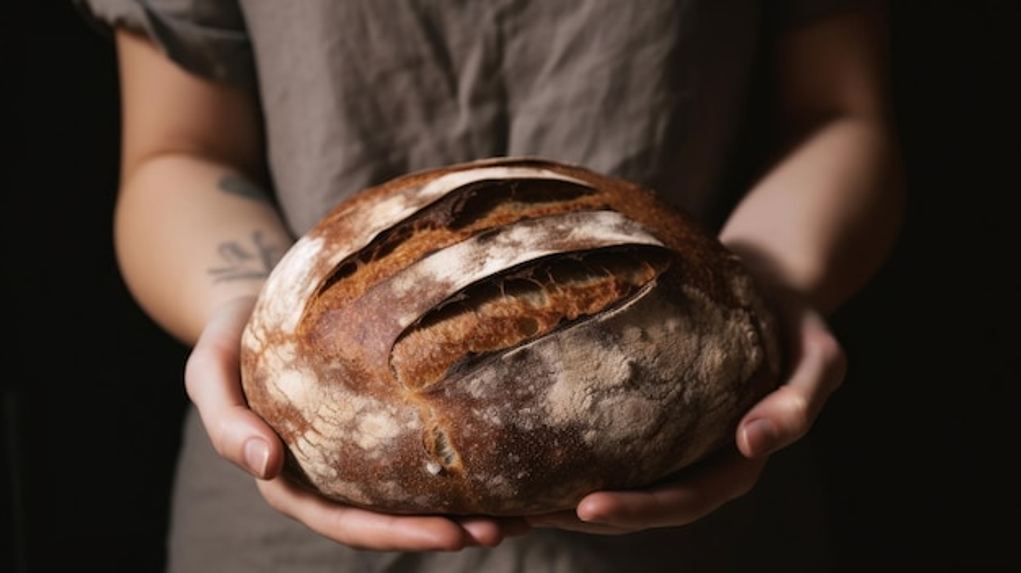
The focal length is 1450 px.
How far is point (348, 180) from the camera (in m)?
0.809
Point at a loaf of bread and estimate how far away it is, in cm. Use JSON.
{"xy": [506, 340], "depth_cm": 64.2}
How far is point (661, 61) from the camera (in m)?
0.794
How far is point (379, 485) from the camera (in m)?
0.646
